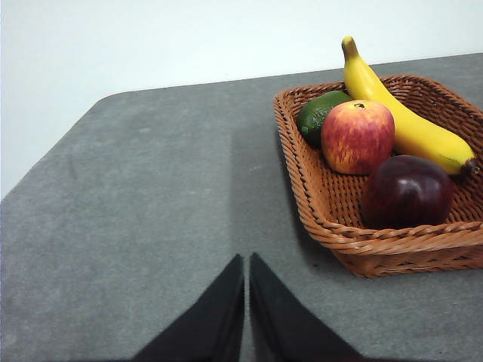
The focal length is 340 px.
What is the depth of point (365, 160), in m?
0.32
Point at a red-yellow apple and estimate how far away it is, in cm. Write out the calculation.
Pixel: (358, 128)
Endpoints: (357, 99), (357, 173)
Size in the image = 173 − 99 = 74 px
Physical size ≈ 7.2 cm
Depth = focal length × physical size / size in the image = 340 × 7.2 / 74 = 33.1 cm
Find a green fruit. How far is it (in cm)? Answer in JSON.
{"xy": [312, 113], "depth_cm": 37.9}
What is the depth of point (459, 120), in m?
0.35
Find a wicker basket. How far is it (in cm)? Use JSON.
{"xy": [327, 195], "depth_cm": 32.3}
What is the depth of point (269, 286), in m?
0.10
